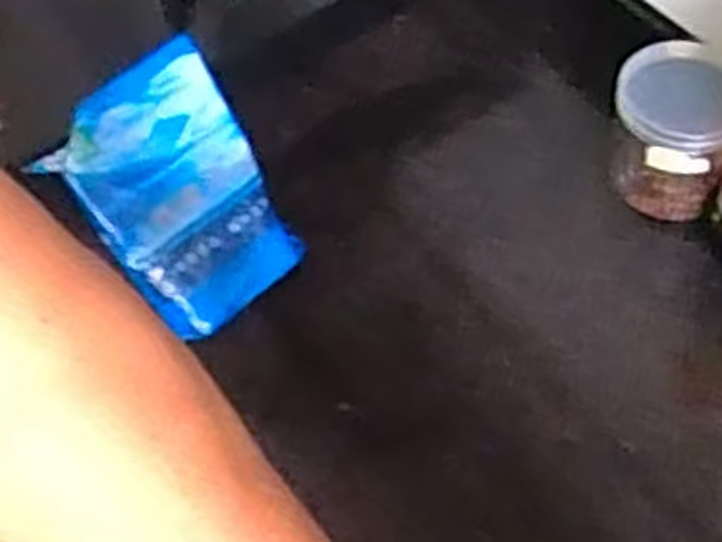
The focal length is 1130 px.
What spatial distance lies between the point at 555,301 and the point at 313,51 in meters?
0.272

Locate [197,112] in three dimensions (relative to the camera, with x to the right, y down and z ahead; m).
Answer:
(-0.095, -0.093, 0.669)

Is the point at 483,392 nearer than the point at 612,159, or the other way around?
the point at 483,392

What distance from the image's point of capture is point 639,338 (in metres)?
0.678

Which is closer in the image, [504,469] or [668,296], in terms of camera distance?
[504,469]

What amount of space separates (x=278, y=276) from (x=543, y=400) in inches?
7.07

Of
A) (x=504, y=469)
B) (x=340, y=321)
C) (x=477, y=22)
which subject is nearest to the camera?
(x=504, y=469)

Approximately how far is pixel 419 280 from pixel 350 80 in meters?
0.189

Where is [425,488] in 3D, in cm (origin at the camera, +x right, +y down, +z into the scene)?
(3.5, 11.7, 61.6)

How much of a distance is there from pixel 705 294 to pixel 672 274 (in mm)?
24

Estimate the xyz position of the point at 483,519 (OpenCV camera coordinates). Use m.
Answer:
(0.065, 0.132, 0.606)

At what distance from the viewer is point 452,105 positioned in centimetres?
79.9

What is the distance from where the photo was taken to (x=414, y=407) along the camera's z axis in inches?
25.44

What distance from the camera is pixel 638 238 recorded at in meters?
0.717

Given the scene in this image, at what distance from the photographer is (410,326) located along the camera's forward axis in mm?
685

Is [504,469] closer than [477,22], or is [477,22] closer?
[504,469]

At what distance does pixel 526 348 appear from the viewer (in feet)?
2.220

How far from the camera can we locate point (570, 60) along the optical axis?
2.567 ft

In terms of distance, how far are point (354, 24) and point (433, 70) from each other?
6.6cm

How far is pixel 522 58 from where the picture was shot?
2.633 feet

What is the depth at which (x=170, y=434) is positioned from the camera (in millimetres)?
360

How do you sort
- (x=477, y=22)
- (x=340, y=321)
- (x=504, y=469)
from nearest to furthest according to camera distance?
1. (x=504, y=469)
2. (x=340, y=321)
3. (x=477, y=22)

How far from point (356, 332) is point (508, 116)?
207 millimetres
